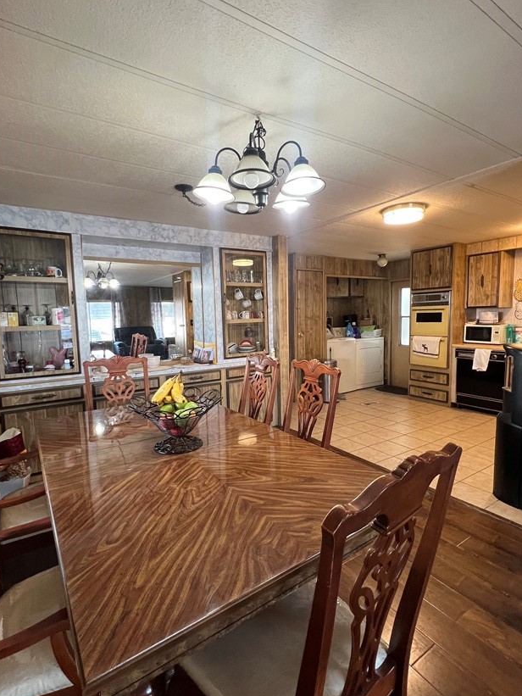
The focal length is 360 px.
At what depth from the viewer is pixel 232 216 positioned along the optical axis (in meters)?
3.48

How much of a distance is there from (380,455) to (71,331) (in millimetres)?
3204

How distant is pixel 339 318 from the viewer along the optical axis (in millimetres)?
7036

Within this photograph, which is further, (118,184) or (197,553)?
(118,184)

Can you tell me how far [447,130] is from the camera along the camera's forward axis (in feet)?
6.31

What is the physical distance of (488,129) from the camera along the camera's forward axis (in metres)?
1.91

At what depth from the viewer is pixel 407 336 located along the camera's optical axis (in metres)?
6.68

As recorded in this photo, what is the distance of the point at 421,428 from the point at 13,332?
14.7 ft

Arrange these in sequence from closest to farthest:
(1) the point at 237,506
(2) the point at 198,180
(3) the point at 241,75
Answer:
(1) the point at 237,506
(3) the point at 241,75
(2) the point at 198,180

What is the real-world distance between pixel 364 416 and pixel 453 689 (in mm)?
3659

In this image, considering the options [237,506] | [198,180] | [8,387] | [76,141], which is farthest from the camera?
[8,387]

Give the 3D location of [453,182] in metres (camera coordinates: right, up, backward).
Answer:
(1.44, 1.23, -2.68)

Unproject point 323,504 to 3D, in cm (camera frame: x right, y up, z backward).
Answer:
(21, -52, -119)

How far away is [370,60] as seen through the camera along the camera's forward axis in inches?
54.3

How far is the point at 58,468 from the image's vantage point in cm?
154

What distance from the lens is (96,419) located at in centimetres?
230

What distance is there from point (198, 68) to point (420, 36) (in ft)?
2.67

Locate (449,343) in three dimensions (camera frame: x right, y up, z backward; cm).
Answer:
(277, 6, -526)

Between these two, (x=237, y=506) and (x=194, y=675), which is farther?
(x=237, y=506)

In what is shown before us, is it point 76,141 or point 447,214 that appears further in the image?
point 447,214

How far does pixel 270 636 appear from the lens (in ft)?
3.32

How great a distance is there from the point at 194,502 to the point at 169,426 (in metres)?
0.59

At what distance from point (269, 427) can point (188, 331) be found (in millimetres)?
2916
